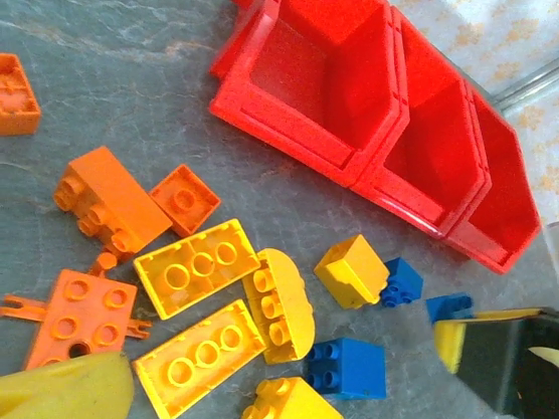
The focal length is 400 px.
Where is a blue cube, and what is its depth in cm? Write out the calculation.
Location: (456, 305)
Endpoints: (428, 312), (473, 304)
Apparent size = √((473 - 428)² + (312 - 304)²) = 46 px
Actual size ≈ 3.5 cm
Depth = focal length × actual size / apparent size = 400 × 3.5 / 46 = 30.4 cm
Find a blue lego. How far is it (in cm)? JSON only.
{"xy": [345, 368], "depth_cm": 23.3}
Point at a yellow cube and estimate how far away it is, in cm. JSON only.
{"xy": [352, 270], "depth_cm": 26.9}
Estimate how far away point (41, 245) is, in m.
0.179
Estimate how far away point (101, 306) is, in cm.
16.9
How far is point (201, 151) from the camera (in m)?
0.257
